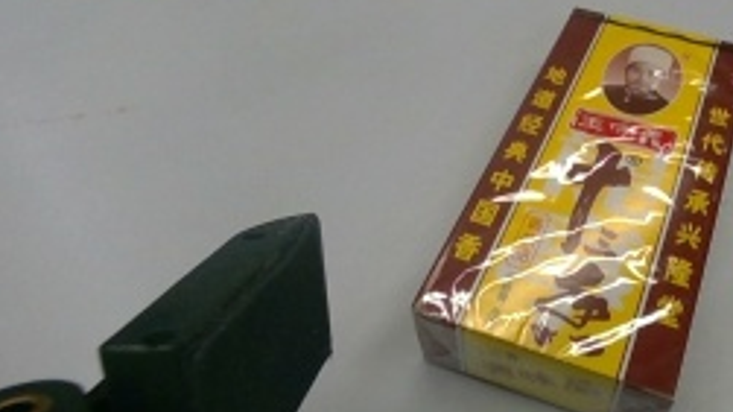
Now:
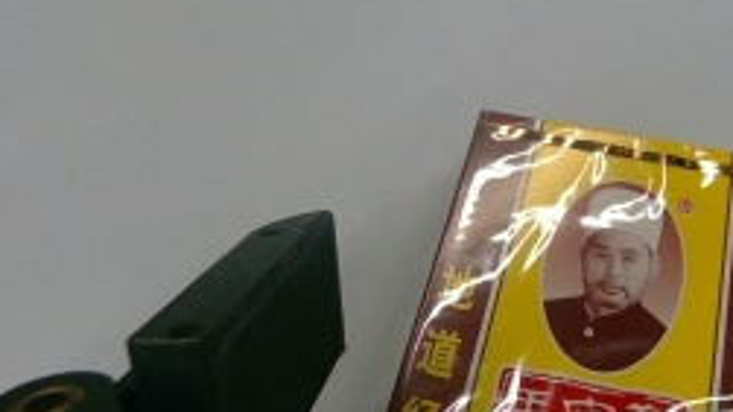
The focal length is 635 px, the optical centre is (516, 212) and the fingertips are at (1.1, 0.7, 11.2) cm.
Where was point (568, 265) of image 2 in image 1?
[617, 72]
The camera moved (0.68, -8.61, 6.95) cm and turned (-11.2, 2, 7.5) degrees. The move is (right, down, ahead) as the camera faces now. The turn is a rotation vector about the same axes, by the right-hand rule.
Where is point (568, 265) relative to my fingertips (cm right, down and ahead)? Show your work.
In image 1: (617, 72)
Lens distortion: small
Corrected for the turn = (617, 72) rotated by (11.2, -2, -7.5) degrees = (572, -76)
Shift in y = -76 - 265 = -341 px
Pixels from centre = -76 - 212 = -288 px
Depth = (focal length × move down - pixels from centre × move ahead) / shift = (635 × (-8.61) - (-288) × 6.95) / (-341) = (-5467.35 - (-2001.6)) / (-341) = -3465.75 / (-341) = 10.2 cm
Right of the camera = (x - centre x) × depth / focal length = (568 - 516) × 10.2 / 635 = 0.8 cm
Down from the camera = (y - centre y) × depth / focal length = (265 - 212) × 10.2 / 635 = 0.9 cm
Offset = (right, down, depth) - fingertips = (0.8, 0.9, 10.2) - (1.1, 0.7, 11.2) = (-0.3, 0.2, -1.0) cm
Between the fingers? yes
